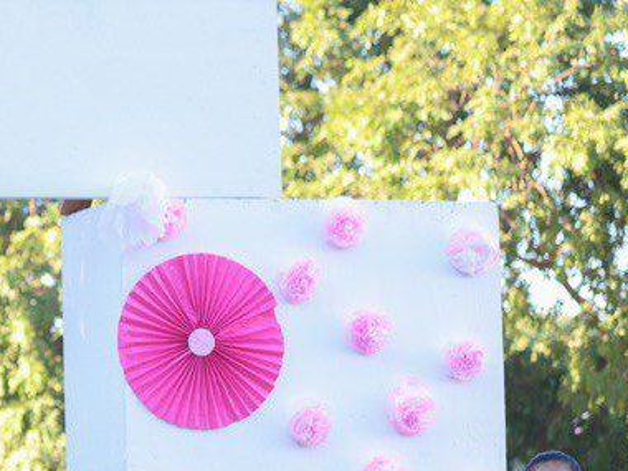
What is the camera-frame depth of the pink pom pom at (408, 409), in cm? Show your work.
Opposite edges: (411, 382), (411, 437)
True size across the line of sight ≈ 19.9 cm
Size in pixels = 437 - 382 = 55 px
Focal length ≈ 4580 px
Depth = focal length · true size / size in pixels = 4580 · 19.9 / 55 = 1657.1 cm
